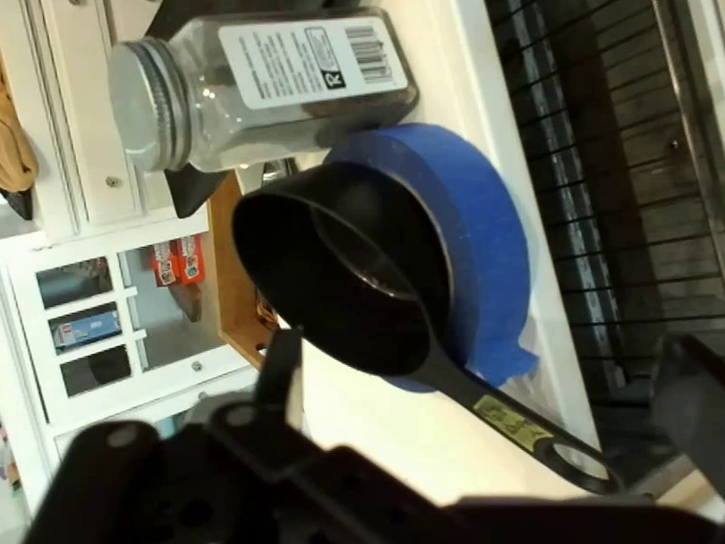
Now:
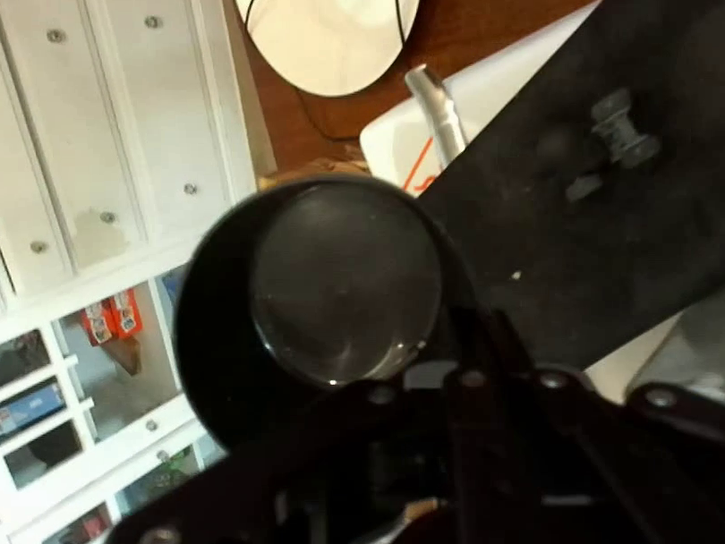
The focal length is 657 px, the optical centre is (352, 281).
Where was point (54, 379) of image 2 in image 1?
[113, 306]
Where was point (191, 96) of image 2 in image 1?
hidden
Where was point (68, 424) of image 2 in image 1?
[121, 349]
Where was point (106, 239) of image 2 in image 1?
hidden
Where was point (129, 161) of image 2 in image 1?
hidden
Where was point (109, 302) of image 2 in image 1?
[176, 248]
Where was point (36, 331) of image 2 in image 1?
[103, 259]
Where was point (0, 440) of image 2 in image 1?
[59, 350]
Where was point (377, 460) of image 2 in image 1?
on the gripper
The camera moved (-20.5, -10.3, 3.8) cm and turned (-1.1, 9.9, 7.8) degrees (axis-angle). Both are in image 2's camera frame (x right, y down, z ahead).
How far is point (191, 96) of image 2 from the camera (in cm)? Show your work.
Match in image 1: hidden, so can't triangulate
Depth by eye ≈ 178.0 cm
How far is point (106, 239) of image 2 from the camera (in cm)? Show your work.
Match in image 1: hidden, so can't triangulate
Depth by eye ≈ 169.2 cm
